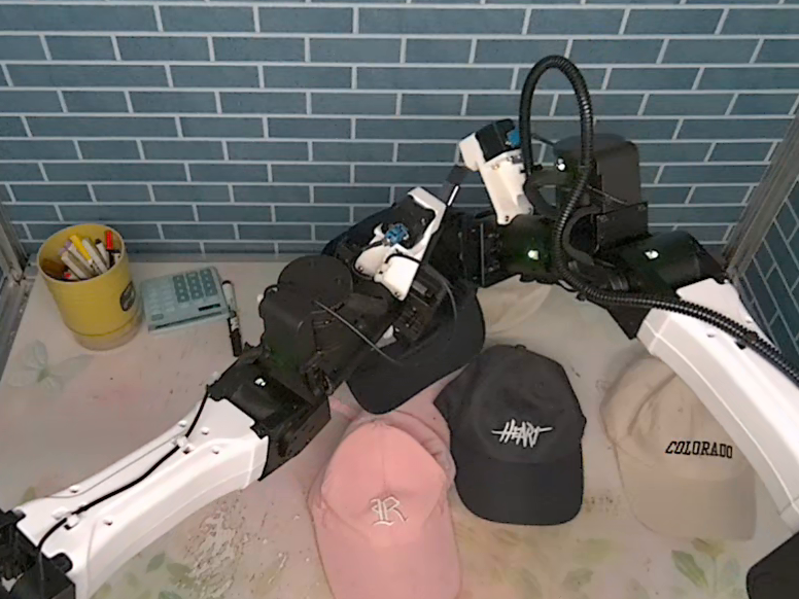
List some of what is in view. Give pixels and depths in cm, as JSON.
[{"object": "beige baseball cap with text", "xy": [670, 461], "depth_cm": 95.4}, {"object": "teal desk calculator", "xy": [172, 301], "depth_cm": 114.9}, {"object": "yellow pen holder cup", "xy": [91, 284], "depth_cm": 101.0}]
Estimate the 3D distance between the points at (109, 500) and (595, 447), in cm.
72.2
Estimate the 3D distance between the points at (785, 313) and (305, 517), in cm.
79.3
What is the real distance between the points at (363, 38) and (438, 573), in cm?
67.3
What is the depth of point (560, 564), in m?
0.913
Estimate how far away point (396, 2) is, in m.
0.936
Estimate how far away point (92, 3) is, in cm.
93.7
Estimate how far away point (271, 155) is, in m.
1.122
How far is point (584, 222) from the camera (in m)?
0.629
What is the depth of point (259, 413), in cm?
58.3
